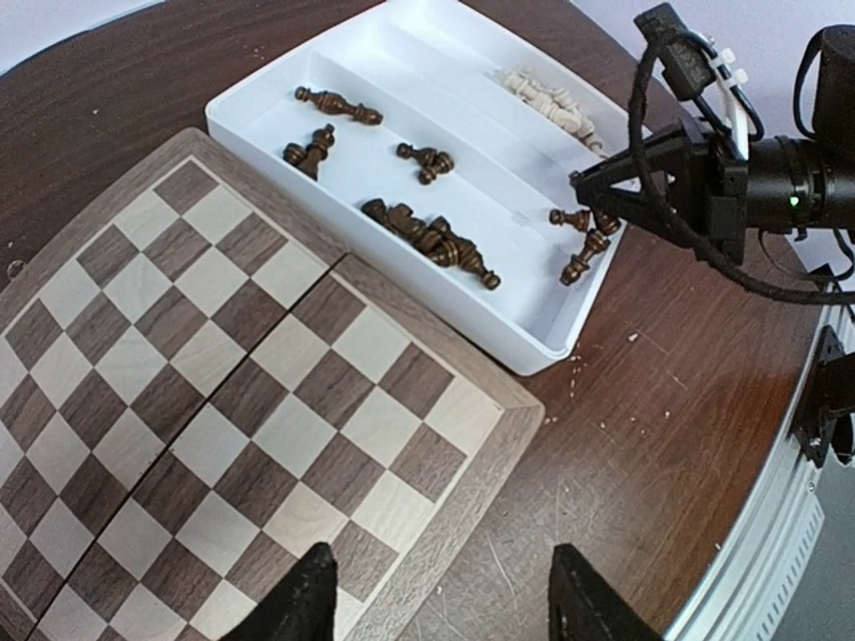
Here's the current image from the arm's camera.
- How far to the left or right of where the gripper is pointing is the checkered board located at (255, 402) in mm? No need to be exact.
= left by 90
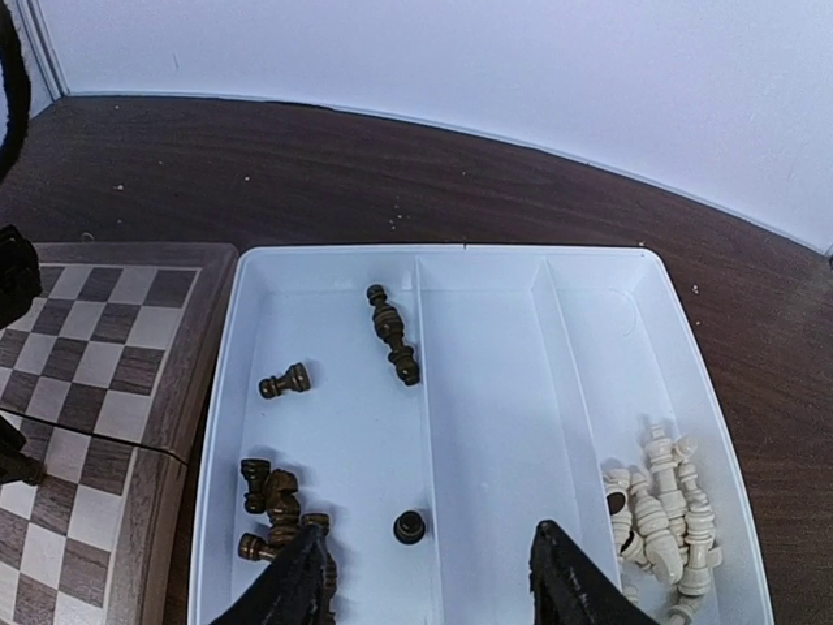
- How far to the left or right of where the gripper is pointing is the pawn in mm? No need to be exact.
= left by 78
